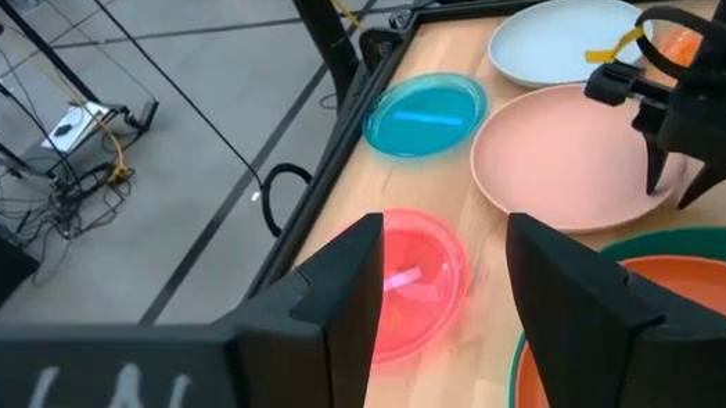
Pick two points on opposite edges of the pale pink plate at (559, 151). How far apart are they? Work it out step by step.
Real size: about 20.2 cm
Edge pixels: (483, 129), (672, 191)
Size in pixels = sqrt((672 - 483)^2 + (191 - 129)^2) = 199 px
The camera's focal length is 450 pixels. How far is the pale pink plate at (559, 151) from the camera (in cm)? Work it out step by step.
Distance from the camera = focal length * real size / size in pixels = 450 * 20.2 / 199 = 45.7 cm
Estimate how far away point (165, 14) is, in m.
4.16
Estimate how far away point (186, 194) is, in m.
2.13
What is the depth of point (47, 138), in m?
2.57
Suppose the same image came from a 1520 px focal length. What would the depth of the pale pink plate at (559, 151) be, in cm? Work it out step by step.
Distance from the camera = focal length * real size / size in pixels = 1520 * 20.2 / 199 = 154.3 cm
